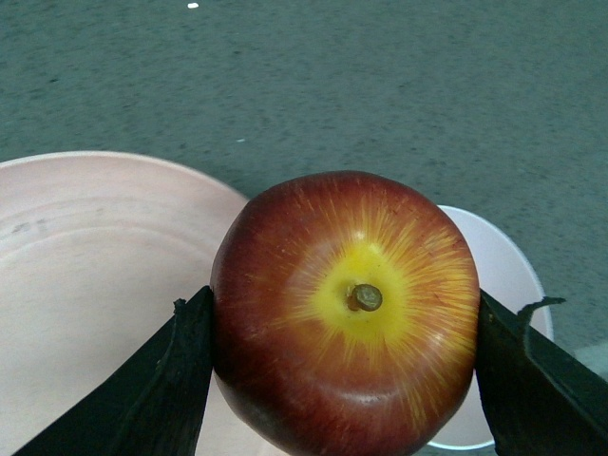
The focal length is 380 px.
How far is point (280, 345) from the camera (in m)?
0.08
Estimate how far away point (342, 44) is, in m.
0.29
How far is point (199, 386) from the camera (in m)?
0.09
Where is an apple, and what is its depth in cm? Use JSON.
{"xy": [345, 284], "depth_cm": 8.6}
